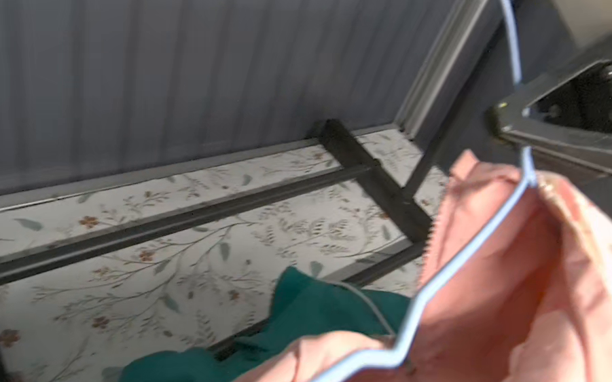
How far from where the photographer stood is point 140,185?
0.593 meters

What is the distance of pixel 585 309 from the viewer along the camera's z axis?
0.166m

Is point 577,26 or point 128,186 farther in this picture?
point 128,186

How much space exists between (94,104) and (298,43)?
0.286 m

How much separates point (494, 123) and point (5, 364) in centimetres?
42.8

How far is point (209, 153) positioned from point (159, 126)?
4.11 inches

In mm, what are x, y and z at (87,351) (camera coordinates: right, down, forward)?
(-203, 140, 428)

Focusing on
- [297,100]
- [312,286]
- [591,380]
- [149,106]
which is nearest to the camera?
[591,380]

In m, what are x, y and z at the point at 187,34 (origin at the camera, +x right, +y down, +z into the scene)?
(-0.141, -0.174, 0.549)

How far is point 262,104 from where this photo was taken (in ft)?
2.311

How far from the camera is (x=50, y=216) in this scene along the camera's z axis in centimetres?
51.7

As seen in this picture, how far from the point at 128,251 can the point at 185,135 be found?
0.195m

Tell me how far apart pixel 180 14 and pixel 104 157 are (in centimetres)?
20.0

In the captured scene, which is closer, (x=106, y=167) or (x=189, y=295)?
(x=189, y=295)

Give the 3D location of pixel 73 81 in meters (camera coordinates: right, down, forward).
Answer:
(-0.253, -0.111, 0.506)

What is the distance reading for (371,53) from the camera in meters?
0.782

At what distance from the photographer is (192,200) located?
1.988 feet

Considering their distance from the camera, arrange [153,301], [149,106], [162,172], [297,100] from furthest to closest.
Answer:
[297,100]
[162,172]
[149,106]
[153,301]

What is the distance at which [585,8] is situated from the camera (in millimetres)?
256

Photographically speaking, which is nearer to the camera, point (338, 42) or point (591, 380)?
point (591, 380)

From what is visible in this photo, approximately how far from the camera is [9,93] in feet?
1.552

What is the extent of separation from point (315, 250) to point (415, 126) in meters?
0.456

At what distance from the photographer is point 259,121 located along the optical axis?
0.724m
